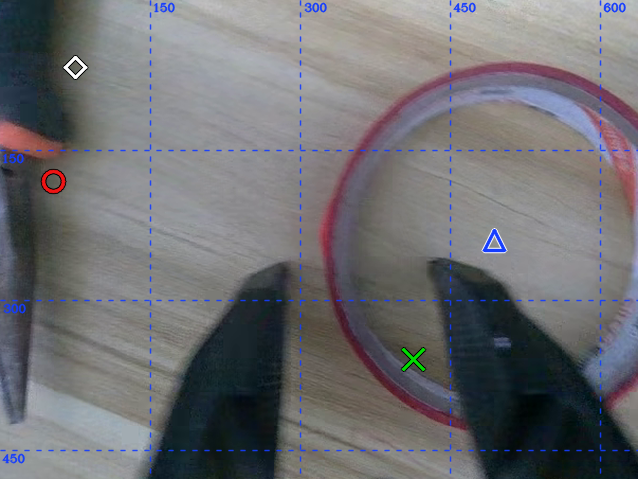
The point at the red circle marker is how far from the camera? Approx. 10.9 centimetres
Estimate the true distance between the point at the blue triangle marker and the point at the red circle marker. Approx. 11.8 centimetres
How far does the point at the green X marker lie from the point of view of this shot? Approx. 11.0 centimetres
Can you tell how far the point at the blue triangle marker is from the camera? Approx. 10.9 centimetres
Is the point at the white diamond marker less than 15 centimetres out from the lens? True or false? True
